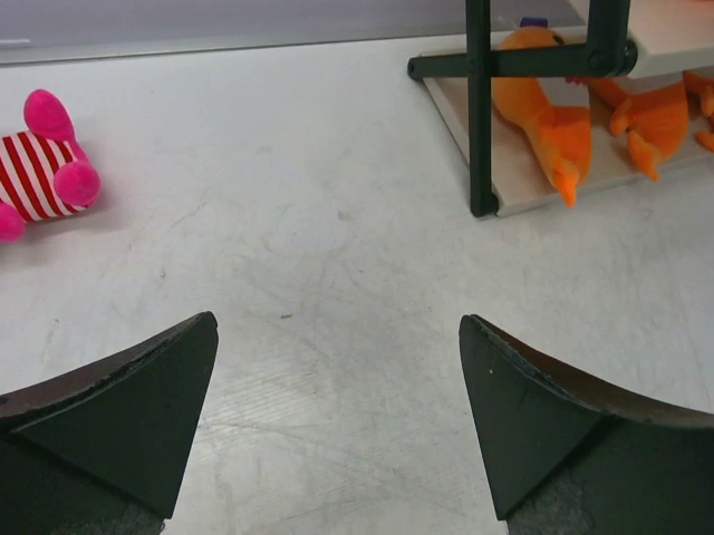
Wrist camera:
Lateral offset, tool tip to the stuffed toy at (48, 177)? Answer in a sentence.
Taken left-right from the claw, the stuffed toy at (48, 177) is located 26.0 centimeters left.
Lateral offset, tool tip to the black shelf post at (606, 55)? Answer in a sentence.
Taken left-right from the claw, the black shelf post at (606, 55) is located 18.3 centimeters right.
Please estimate how far the stuffed toy at (48, 177) lies ahead of the gripper tips along its pointing axis. Answer in a sentence.
Counting only the direction the gripper points, the stuffed toy at (48, 177) is ahead of the jaw tips by 21.2 centimeters.
For this image, determine the depth of the black shelf post at (606, 55). Answer in a sentence.
The camera depth at the black shelf post at (606, 55) is 31.3 centimeters.
